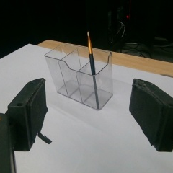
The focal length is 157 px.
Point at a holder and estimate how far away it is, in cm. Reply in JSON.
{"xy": [80, 76], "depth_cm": 28.4}
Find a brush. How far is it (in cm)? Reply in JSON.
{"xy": [91, 60], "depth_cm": 30.4}
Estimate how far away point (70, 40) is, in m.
1.580
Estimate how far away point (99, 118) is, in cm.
30.1
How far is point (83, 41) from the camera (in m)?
1.655
